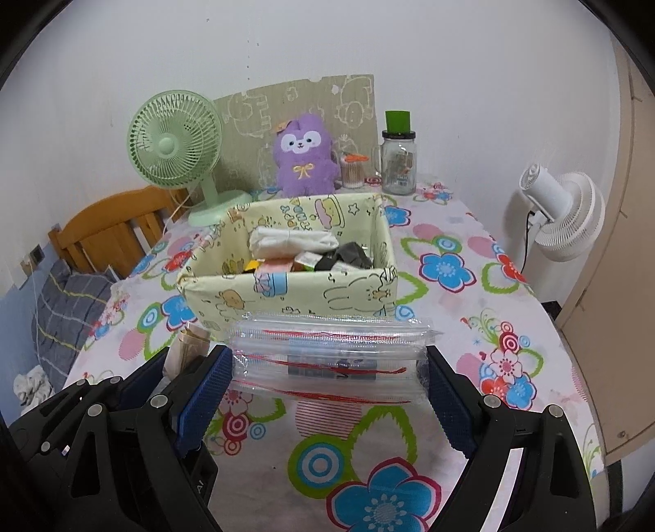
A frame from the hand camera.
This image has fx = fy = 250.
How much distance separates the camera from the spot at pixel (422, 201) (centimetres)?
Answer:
It's about 47.9 cm away.
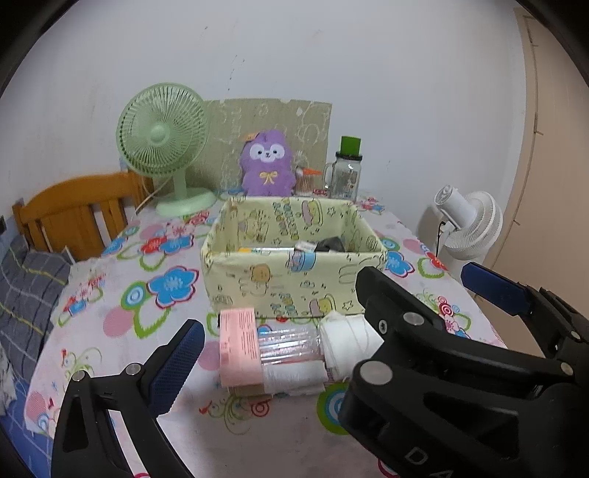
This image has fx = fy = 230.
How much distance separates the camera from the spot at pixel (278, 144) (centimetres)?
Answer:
It's about 55.7 cm away.
